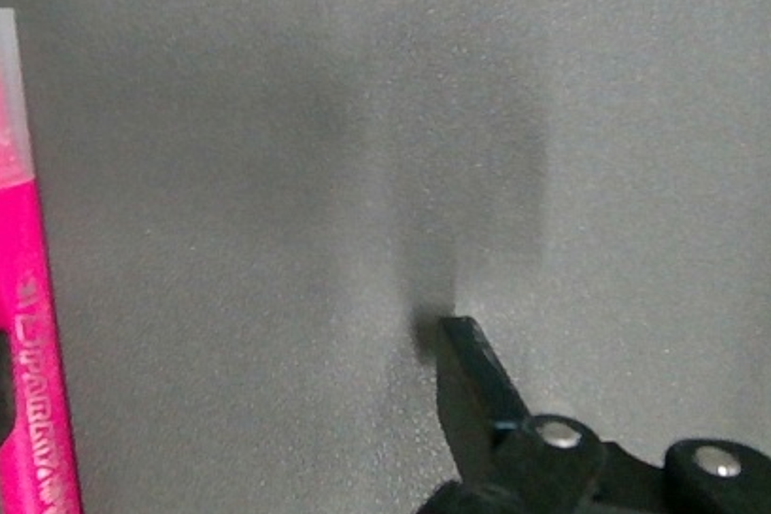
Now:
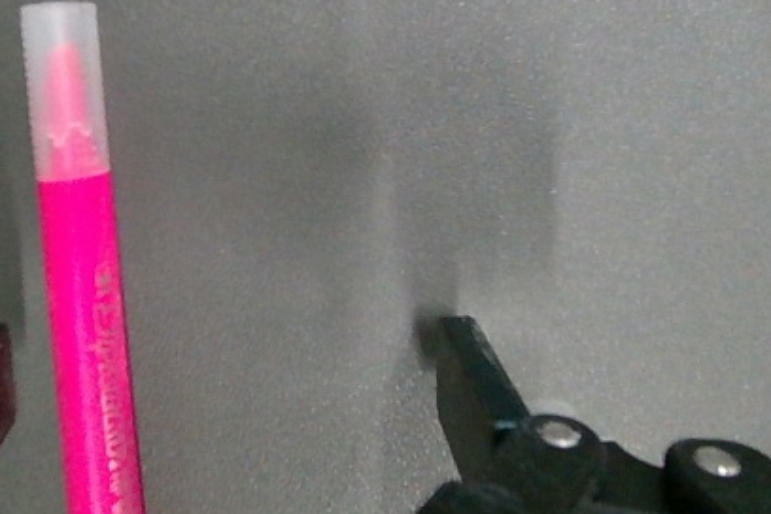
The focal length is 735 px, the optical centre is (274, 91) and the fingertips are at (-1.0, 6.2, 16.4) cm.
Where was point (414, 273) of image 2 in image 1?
[406, 270]
